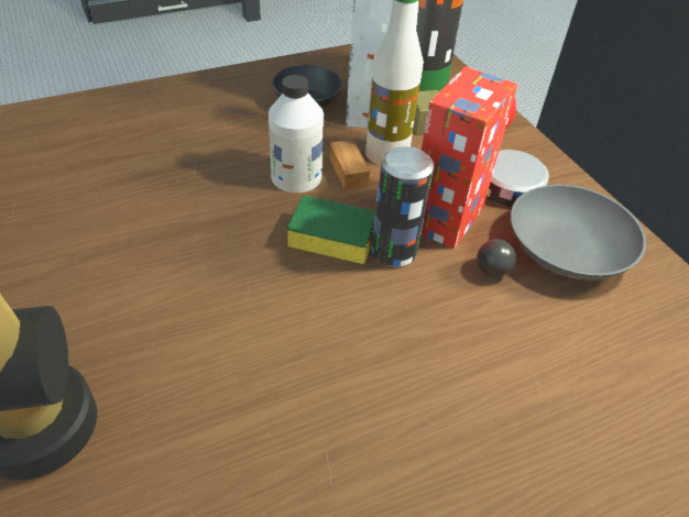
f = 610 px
1. For this image, determine the depth of the spot at (487, 180). (in centimeters) Roughly is fine.
Approximately 73 cm.
2. Tell me the distance from the camera to the sponge at (331, 229). (in centimeters) Roughly is fine.
Approximately 70 cm.
3. Estimate the camera's range to the bottle at (295, 138). (in centimeters) Roughly is fine.
Approximately 73 cm.
